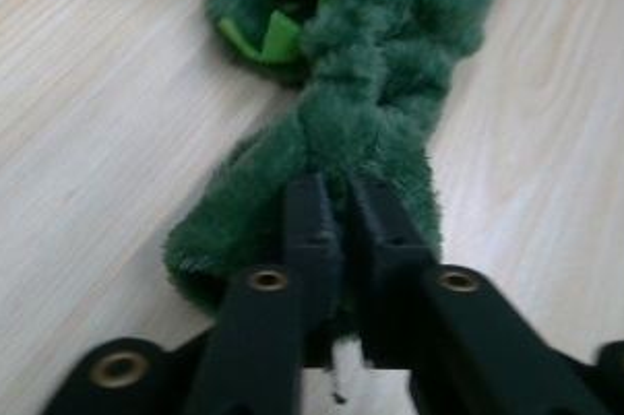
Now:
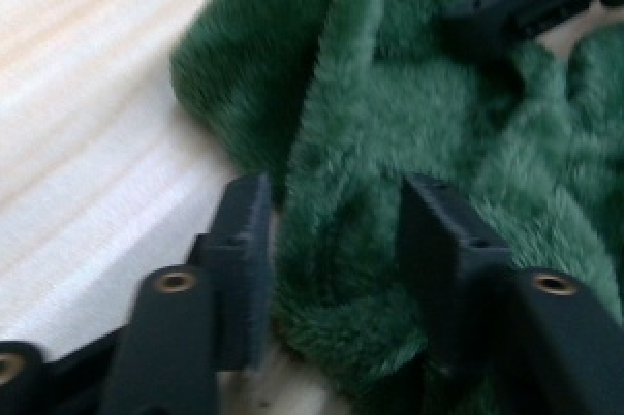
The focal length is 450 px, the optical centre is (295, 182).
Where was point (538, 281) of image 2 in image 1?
on the gripper
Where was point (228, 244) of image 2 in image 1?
on the gripper
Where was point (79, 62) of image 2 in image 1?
out of view
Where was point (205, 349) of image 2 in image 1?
on the gripper
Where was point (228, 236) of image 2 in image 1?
on the gripper
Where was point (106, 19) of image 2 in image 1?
out of view
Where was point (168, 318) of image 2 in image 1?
on the gripper
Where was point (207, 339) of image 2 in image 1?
on the gripper
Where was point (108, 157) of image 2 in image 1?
out of view
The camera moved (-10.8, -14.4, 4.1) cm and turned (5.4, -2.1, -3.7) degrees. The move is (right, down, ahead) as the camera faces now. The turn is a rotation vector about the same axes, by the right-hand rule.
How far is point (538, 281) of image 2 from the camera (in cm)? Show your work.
In image 1: it moves with the camera, so can't triangulate
Estimated depth ≈ 6.7 cm
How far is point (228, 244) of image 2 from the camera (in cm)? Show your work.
In image 1: it moves with the camera, so can't triangulate
Estimated depth ≈ 7.3 cm
